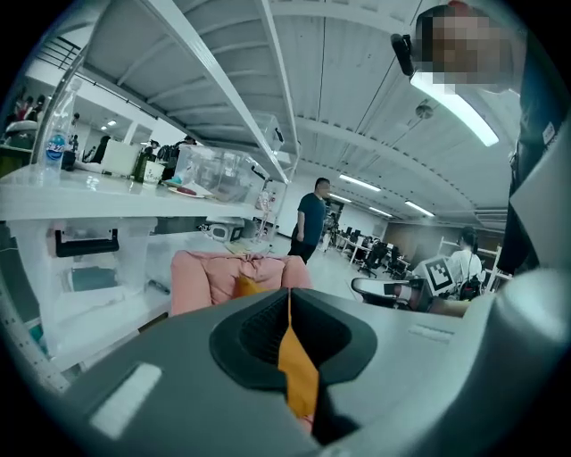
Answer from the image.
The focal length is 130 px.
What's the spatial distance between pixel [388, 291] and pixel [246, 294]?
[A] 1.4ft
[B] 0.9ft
A
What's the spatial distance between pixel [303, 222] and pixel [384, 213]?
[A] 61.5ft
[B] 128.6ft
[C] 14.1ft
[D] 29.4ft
C
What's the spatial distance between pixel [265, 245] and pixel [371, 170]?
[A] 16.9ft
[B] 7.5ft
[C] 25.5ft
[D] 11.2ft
D
